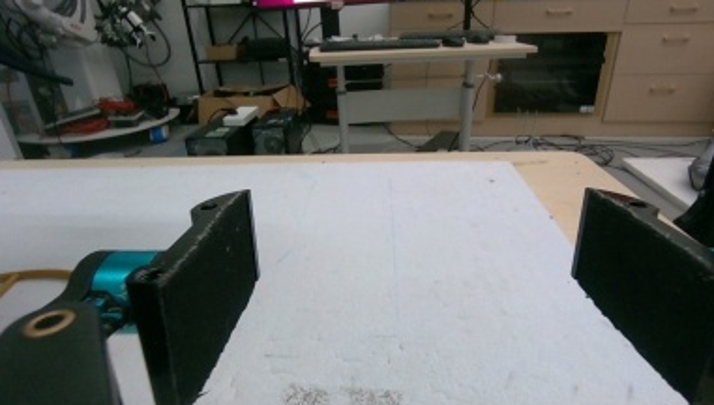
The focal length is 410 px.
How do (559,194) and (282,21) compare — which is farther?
(282,21)

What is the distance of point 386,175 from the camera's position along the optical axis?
1.319 feet

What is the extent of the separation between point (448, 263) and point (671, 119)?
9.460 feet

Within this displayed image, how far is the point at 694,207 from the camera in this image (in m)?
0.987

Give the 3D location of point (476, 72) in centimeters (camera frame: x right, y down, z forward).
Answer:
(73.1, -79.3, 243.7)

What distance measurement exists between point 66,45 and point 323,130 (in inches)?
64.28

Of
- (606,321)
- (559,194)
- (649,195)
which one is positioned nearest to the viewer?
(606,321)

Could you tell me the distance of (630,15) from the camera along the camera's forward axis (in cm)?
222.1

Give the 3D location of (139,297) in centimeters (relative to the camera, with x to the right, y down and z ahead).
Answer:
(-3.4, 1.5, 6.5)

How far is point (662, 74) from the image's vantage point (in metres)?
2.306

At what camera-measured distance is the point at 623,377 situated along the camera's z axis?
179 millimetres

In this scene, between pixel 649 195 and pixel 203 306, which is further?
pixel 649 195

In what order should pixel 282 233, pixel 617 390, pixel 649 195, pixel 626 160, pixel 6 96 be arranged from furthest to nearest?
pixel 6 96 > pixel 626 160 > pixel 649 195 > pixel 282 233 > pixel 617 390

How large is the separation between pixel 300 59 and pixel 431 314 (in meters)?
2.858

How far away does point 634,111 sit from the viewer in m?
2.412

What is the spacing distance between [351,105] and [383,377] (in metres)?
1.758

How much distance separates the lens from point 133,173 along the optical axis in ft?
1.447

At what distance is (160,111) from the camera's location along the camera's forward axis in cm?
294.0

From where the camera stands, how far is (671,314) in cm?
7.2

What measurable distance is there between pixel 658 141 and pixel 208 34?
10.770ft

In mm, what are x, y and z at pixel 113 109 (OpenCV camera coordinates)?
(-1587, -607, 2696)
